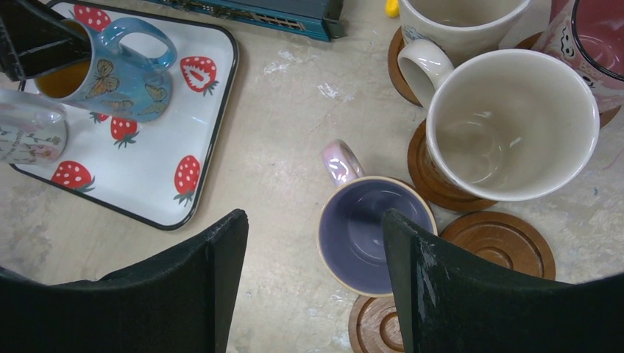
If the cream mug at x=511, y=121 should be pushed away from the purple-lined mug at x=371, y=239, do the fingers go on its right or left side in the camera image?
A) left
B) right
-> A
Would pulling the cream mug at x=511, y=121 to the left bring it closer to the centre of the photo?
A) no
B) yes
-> B
